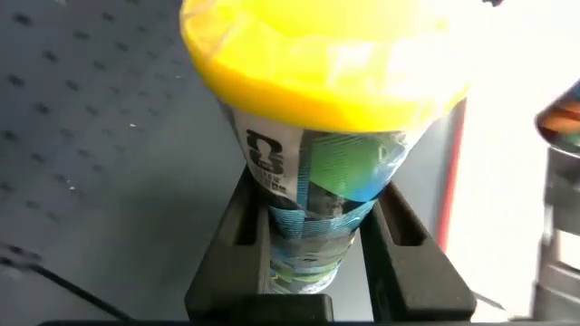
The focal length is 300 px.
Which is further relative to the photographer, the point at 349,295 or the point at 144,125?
the point at 144,125

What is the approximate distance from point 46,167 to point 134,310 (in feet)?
0.41

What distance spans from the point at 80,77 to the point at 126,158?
84 millimetres

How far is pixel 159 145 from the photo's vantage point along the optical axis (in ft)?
0.96

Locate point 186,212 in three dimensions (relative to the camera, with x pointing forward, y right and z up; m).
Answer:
(0.258, -0.090, -0.038)

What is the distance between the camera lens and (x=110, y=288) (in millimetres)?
224

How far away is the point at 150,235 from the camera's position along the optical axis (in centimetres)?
24.6

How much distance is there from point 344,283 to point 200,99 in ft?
0.79

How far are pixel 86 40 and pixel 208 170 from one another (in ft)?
0.45

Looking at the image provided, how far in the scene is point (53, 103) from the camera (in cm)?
21.2

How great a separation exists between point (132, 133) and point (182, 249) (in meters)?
0.13

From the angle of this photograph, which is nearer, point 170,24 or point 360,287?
point 360,287

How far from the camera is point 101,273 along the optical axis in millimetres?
228

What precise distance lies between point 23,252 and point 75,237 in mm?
32

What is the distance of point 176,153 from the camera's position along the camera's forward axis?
290mm

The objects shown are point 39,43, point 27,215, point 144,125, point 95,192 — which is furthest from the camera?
point 144,125

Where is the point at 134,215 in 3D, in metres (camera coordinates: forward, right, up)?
(0.254, -0.132, -0.040)

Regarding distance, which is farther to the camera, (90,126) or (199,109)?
(199,109)

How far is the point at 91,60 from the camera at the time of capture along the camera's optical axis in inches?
8.98

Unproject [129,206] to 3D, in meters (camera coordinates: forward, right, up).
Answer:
(0.258, -0.139, -0.032)

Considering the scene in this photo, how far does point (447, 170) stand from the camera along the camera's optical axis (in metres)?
0.29

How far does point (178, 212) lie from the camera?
0.26 meters

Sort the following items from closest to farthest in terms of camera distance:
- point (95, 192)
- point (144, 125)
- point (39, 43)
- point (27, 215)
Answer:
point (39, 43)
point (27, 215)
point (95, 192)
point (144, 125)
